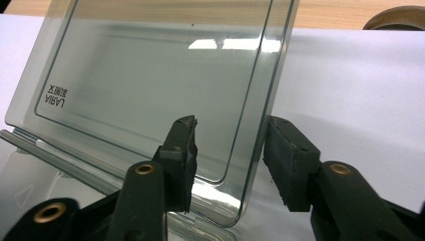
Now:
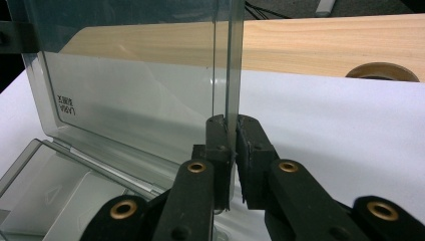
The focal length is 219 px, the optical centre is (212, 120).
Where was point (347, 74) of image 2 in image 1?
[365, 24]
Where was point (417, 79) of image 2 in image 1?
out of view
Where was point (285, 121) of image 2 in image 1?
[296, 90]
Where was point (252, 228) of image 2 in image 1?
[266, 220]
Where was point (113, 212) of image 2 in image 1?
on the gripper
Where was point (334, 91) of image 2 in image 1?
[356, 50]
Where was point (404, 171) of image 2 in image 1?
out of view
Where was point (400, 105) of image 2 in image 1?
out of view
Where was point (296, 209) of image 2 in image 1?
on the gripper
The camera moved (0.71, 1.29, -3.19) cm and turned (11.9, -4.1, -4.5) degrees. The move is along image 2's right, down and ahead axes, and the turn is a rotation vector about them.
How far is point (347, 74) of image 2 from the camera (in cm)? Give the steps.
Same point in image 1: (365, 24)
Lens distortion: small
Without the rotation = (365, 24) rotated by (-11.9, 4.1, 4.5) degrees = (384, 83)
Parallax in x = 384 - 347 = 37 px
Pixels from centre = 384 - 212 = 172 px
Depth = (focal length * move right - pixels from centre * move ahead) / parallax = (219 * 0.71 - 172 * (-3.19)) / 37 = (155.49 - (-548.68)) / 37 = 704.17 / 37 = 19.0 cm
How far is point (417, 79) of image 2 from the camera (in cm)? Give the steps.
Same point in image 1: out of view, so can't triangulate
Estimated depth ~ 16.5 cm
